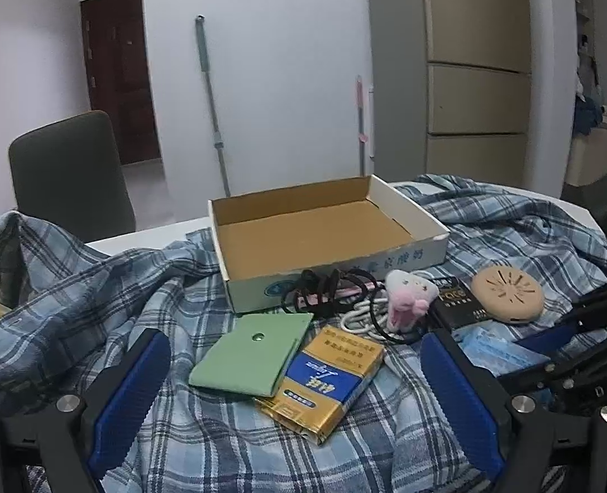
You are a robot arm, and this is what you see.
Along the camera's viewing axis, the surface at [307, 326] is 10.8in out.
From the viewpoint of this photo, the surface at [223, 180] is 57.7in away.
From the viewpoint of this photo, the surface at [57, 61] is 92.3in away.
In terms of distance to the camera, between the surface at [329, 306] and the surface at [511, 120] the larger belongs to the surface at [511, 120].
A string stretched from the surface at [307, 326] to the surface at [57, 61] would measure 144.6in.
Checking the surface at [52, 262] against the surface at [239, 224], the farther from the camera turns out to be the surface at [239, 224].
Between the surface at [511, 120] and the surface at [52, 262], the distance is 57.1in.
